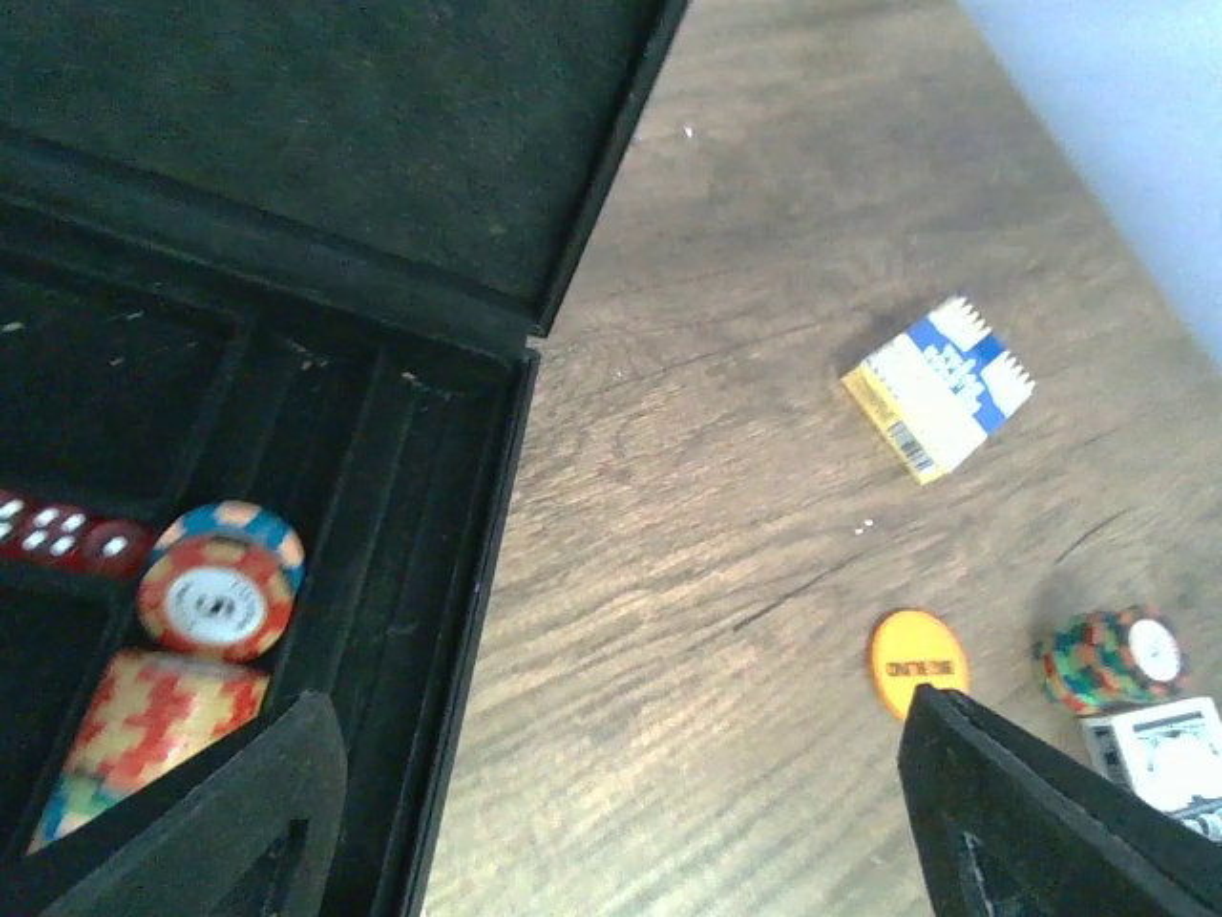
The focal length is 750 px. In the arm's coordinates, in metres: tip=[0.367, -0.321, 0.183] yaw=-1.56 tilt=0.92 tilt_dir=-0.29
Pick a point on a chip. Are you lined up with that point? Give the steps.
Chip: pixel (214, 600)
Spot straight below the gripper: (450, 776)
Error right in the image ≈ -0.071 m
Error up in the image ≈ 0.045 m
Image right, in the arm's axes = (cos(yaw), sin(yaw)) = (cos(-1.56), sin(-1.56)) = (0.011, -1.000)
Image up, in the arm's axes = (-sin(yaw), cos(yaw)) = (1.000, 0.011)
Move = error right * image right + error up * image up = -0.071 * (0.011, -1.000) + 0.045 * (1.000, 0.011) = (0.044, 0.071) m
Target = tip + move = (0.367, -0.321) + (0.044, 0.071) = (0.411, -0.250) m
Distance to move = sqrt(0.044^2 + 0.071^2) = 0.084 m
Lined up (within 0.02 m)? 0.084 >= 0.02, so no
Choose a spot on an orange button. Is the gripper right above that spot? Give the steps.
Orange button: pixel (913, 648)
Spot straight below the gripper: (450, 776)
Error right in the image ≈ 0.197 m
Error up in the image ≈ 0.053 m
Image right, in the arm's axes = (cos(yaw), sin(yaw)) = (cos(-1.56), sin(-1.56)) = (0.011, -1.000)
Image up, in the arm's axes = (-sin(yaw), cos(yaw)) = (1.000, 0.011)
Move = error right * image right + error up * image up = 0.197 * (0.011, -1.000) + 0.053 * (1.000, 0.011) = (0.055, -0.196) m
Target = tip + move = (0.367, -0.321) + (0.055, -0.196) = (0.422, -0.517) m
Distance to move = sqrt(0.055^2 + (-0.196)^2) = 0.204 m
Lined up (within 0.02 m)? 0.204 >= 0.02, so no
